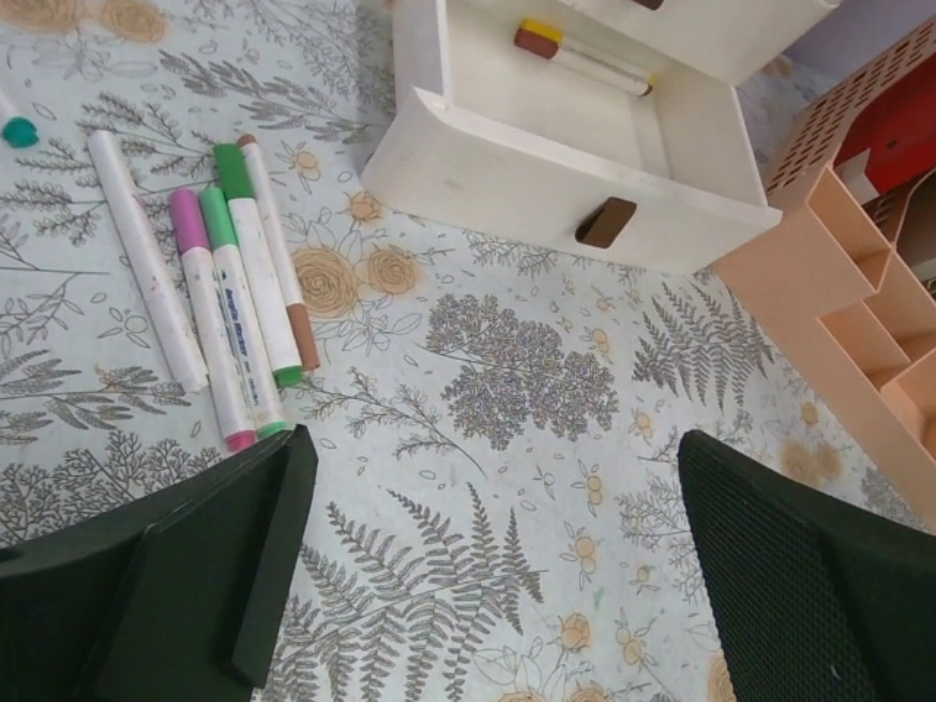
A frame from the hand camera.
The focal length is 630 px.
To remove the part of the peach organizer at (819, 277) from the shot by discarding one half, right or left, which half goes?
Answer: right
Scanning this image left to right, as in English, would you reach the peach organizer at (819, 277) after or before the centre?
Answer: after
